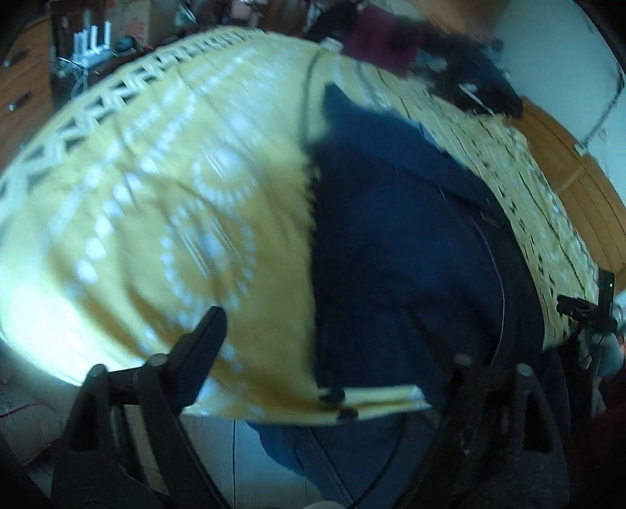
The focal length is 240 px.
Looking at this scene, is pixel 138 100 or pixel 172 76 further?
pixel 172 76

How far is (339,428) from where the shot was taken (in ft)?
0.530

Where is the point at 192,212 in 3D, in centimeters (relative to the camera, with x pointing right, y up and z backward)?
(-9.3, 3.2, -17.4)

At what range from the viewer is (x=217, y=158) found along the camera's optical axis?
0.218 m

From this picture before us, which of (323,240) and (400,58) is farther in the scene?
(400,58)

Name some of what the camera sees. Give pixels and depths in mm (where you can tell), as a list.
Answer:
- yellow patterned cloth (164, 188): 177 mm
- dark navy garment (395, 243)
- wooden headboard (578, 172)

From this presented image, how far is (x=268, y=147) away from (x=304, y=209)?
0.308 feet

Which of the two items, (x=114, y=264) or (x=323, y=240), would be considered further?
(x=323, y=240)

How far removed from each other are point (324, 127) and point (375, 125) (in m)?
0.102

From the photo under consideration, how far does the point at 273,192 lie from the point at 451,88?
1.583 m

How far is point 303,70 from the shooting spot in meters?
0.520

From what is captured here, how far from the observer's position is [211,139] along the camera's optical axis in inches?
9.12

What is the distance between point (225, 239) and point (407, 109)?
0.726m

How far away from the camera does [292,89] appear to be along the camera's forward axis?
404 millimetres

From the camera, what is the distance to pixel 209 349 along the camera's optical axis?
81 millimetres

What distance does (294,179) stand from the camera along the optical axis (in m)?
0.248

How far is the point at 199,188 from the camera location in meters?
0.190

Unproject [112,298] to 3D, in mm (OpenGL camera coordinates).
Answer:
(-134, -31, -121)
